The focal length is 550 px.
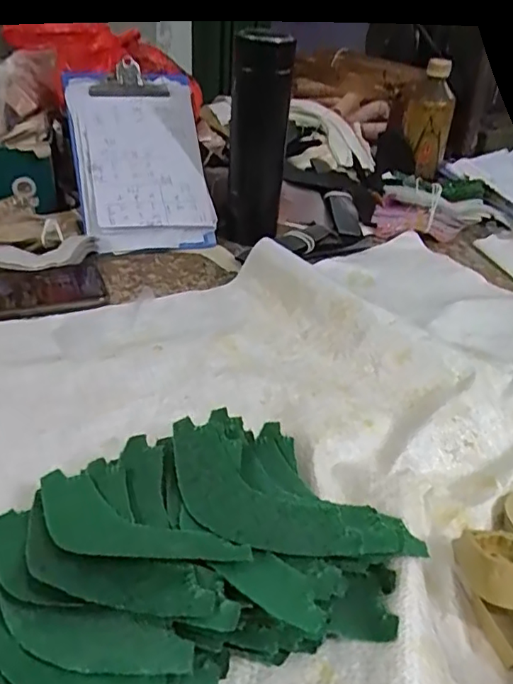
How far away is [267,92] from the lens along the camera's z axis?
611 millimetres

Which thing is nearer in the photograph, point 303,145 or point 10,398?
point 10,398

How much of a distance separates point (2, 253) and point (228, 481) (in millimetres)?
382

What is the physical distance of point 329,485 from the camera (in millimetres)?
373

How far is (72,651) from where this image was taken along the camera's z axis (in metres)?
0.250

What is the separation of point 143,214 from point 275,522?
448mm

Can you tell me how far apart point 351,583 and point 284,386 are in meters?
0.184

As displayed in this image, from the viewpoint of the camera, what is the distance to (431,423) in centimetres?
41.2

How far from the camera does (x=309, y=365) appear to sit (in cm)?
48.5

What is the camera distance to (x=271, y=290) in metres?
0.559

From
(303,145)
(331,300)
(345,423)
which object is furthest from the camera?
(303,145)

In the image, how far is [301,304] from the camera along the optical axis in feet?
1.739

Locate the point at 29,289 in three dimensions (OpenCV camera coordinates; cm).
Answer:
(-21.8, -5.0, 52.5)

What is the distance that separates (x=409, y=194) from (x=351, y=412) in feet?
1.264

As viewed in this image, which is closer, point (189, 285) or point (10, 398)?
point (10, 398)

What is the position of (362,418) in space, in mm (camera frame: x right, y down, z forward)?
(83, 60, 428)

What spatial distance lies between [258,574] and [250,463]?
0.072 metres

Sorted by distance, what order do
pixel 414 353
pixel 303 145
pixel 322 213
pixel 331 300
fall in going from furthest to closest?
pixel 303 145 > pixel 322 213 > pixel 331 300 > pixel 414 353

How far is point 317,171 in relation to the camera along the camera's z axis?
76.4 centimetres

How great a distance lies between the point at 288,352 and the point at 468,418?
0.532 feet

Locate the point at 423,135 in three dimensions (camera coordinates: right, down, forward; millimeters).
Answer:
(244, -302, 799)

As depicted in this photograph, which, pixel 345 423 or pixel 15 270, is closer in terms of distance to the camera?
pixel 345 423

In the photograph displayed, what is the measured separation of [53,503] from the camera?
0.310 m
